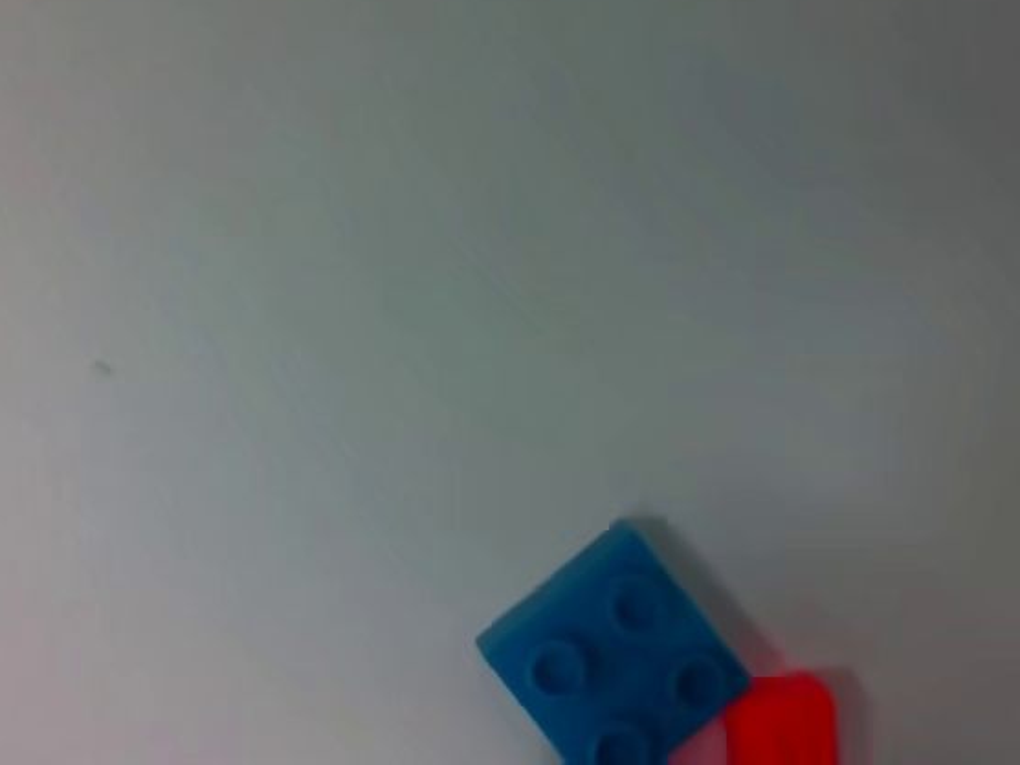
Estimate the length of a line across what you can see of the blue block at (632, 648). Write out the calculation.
True span ≈ 3.0 cm
Opposite edges: (538, 724), (691, 602)
Span in the image = √((691 - 538)² + (724 - 602)²) = 196 px
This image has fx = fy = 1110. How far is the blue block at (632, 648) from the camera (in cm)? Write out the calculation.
Depth = focal length × true span / span in the image = 1110 × 3.0 / 196 = 17.0 cm
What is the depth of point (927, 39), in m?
0.18
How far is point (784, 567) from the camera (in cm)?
18.3
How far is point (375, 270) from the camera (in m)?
0.17
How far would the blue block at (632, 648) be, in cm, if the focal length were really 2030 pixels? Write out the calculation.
Depth = focal length × true span / span in the image = 2030 × 3.0 / 196 = 31.1 cm
